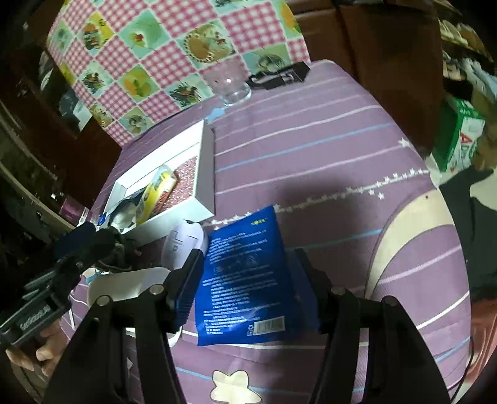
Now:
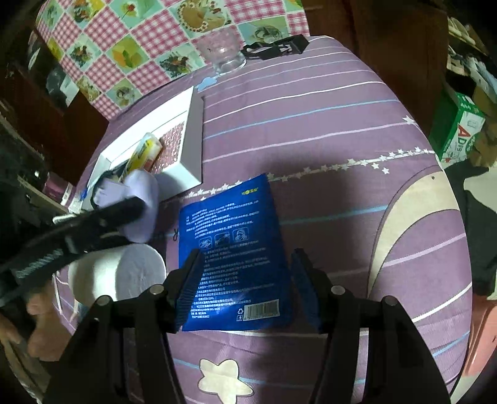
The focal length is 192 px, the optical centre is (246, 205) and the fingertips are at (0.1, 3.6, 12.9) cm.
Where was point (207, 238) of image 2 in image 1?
[221, 263]
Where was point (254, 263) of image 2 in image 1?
[263, 285]
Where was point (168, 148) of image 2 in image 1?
[183, 181]
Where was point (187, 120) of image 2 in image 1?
[200, 154]
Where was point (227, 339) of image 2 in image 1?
[239, 352]
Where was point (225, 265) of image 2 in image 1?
[236, 287]
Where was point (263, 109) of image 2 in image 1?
[270, 141]
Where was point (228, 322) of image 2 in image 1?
[239, 337]
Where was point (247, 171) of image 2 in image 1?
[256, 202]
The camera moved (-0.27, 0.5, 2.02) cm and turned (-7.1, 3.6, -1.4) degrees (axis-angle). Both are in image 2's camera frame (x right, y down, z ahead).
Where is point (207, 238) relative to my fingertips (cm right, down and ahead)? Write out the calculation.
Match in image 1: (221, 263)
Lens distortion: small
With the camera's turn undone = (221, 263) rotated by (7.1, -3.6, 1.4) degrees = (208, 238)
Disparity in x = 208 − 207 = 1 px, too small to triangulate
Depth ≈ 16.1 cm
Right of the camera = (x − centre x) × depth ÷ focal length = (207 − 246) × 16.1 ÷ 192 = -3.3 cm
Down from the camera = (y − centre y) × depth ÷ focal length = (238 − 205) × 16.1 ÷ 192 = 2.8 cm
From the fingertips = (right, down, depth) − fingertips = (-3.3, 2.8, 16.1) − (0.1, 3.6, 12.9) = (-3.4, -0.8, 3.2) cm
Would closing now pinch that exact spot? no
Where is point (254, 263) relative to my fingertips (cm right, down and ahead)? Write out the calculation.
Match in image 1: (263, 285)
Lens distortion: small
With the camera's turn undone = (263, 285) rotated by (7.1, -3.6, 1.4) degrees = (249, 258)
Disparity in x = 249 − 254 = -5 px, too small to triangulate
Depth ≈ 13.7 cm
Right of the camera ≈ 0.6 cm
Down from the camera ≈ 4.3 cm
From the fingertips = (right, down, depth) − fingertips = (0.6, 4.3, 13.7) − (0.1, 3.6, 12.9) = (0.5, 0.7, 0.8) cm
Would closing now pinch that exact spot? maybe
